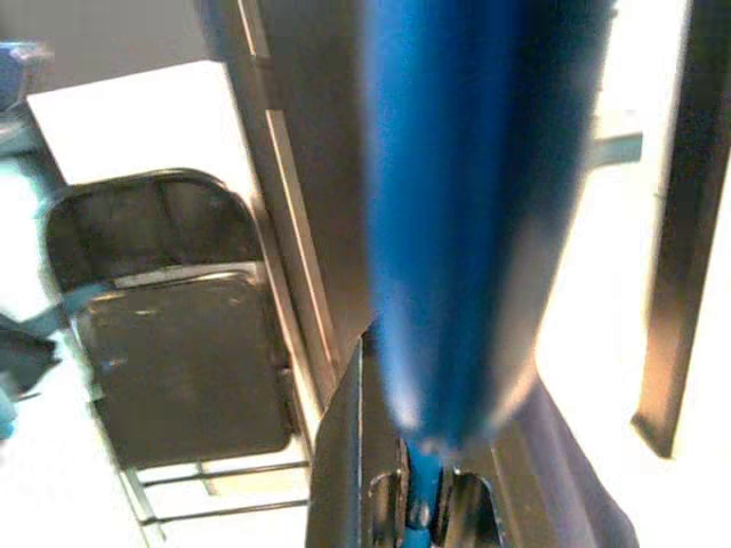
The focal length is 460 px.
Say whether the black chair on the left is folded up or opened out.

The black chair looks folded up flat.

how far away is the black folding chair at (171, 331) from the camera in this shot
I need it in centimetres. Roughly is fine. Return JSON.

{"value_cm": 85}

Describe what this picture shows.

A blurry, tilted view from a gripper camera shows a thick blue object up close, with a dark folding chair on the left and bright white surfaces behind.

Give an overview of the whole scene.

A large, out-of-focus blue object hangs down the middle of the view, above dark gripper parts at the bottom edge. To the left, a black folding chair stands against a pale background, next to a long dark panel or frame. The image is tilted and overexposed, so many details are washed out.

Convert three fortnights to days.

Three fortnights is 42 days.

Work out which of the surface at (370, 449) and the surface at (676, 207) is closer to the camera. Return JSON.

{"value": "surface at (370, 449)"}

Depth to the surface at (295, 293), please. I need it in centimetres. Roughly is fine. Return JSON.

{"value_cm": 92}

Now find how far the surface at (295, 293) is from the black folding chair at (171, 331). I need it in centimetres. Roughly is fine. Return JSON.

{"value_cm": 24}

